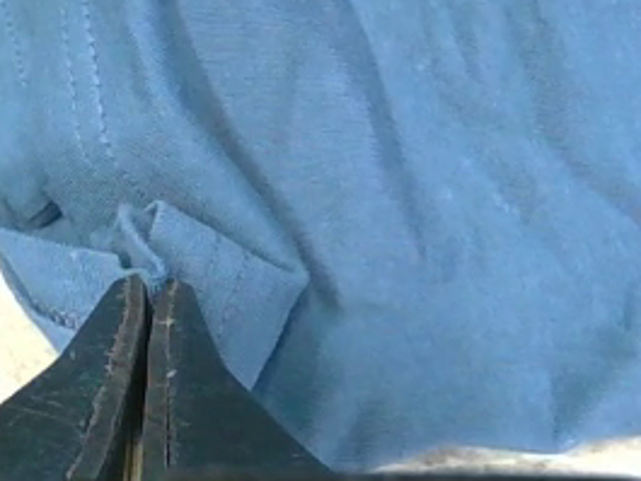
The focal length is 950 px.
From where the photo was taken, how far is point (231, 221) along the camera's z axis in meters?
0.170

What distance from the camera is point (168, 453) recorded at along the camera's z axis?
8.2 centimetres

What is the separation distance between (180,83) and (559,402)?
0.296 feet

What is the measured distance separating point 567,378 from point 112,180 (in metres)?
0.090

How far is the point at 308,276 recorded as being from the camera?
0.176m

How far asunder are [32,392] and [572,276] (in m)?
0.115

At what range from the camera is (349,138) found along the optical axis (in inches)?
7.02

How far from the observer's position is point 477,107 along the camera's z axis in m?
0.182

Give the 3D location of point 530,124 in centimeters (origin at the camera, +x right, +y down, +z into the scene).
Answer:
(3.8, -2.2, 18.1)

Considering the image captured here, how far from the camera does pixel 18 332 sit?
0.210 meters

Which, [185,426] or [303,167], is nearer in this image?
[185,426]

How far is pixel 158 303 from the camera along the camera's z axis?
131 mm

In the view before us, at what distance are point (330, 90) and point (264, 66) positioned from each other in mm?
13

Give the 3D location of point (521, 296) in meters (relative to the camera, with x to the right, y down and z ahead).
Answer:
(0.036, 0.010, 0.183)

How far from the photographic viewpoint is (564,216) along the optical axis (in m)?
0.182

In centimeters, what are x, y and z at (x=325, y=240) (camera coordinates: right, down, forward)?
(0.0, 0.0, 18.0)

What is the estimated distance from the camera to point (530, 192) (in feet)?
0.599

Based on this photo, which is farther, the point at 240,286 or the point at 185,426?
the point at 240,286

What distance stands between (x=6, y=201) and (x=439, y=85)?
8.8 centimetres

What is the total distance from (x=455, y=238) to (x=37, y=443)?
114 mm
